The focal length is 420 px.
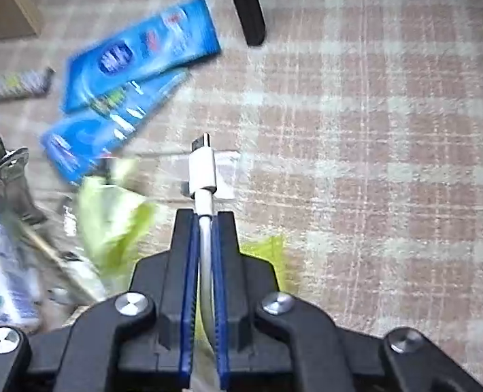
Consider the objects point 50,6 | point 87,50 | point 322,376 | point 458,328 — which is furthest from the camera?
point 50,6

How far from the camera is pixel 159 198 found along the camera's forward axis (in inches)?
9.76

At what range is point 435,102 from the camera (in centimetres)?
21.8

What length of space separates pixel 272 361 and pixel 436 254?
150 millimetres

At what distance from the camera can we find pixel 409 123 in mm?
219

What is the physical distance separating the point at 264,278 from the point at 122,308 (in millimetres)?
33

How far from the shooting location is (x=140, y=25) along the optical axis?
0.298 meters

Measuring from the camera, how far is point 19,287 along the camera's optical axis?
22.5 cm

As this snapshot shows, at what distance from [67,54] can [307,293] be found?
0.270 m

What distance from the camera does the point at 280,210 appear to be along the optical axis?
0.226 meters

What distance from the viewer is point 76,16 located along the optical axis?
33.2 cm

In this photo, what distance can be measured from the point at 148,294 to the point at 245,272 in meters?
0.022

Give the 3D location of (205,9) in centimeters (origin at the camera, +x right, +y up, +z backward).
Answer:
(-2.6, 13.6, -28.5)

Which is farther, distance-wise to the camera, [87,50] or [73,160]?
[87,50]

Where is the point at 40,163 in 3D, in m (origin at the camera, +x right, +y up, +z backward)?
(-0.148, 0.019, -0.284)

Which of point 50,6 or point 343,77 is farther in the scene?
point 50,6

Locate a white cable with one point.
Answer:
(204,176)

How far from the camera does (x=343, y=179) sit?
22.1 centimetres
